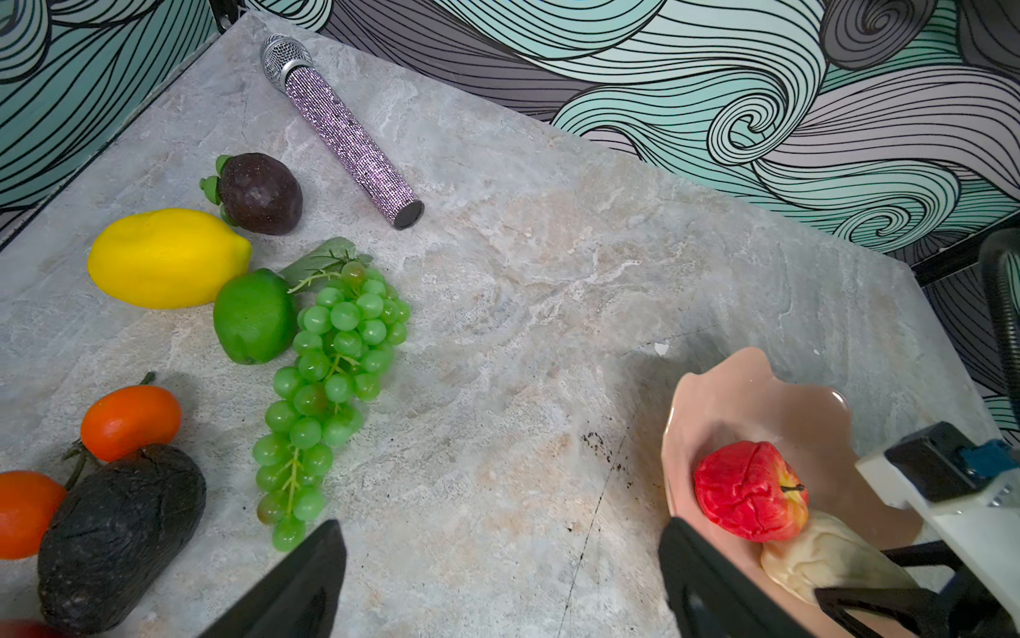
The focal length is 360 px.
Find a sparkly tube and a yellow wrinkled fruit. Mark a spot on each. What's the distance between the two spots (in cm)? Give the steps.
Sparkly tube: at (327, 114), depth ≈ 35.3 cm
Yellow wrinkled fruit: at (164, 258), depth ≈ 23.1 cm
Offset in the image plane ≈ 16.2 cm
Depth offset = 35.3 − 23.1 = 12.2 cm
Straight-line distance = √(offset in the image plane² + depth offset²) = √(16.2² + 12.2²) = 20.3 cm
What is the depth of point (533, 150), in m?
0.484
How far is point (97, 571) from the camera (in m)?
0.169
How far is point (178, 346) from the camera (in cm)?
26.2
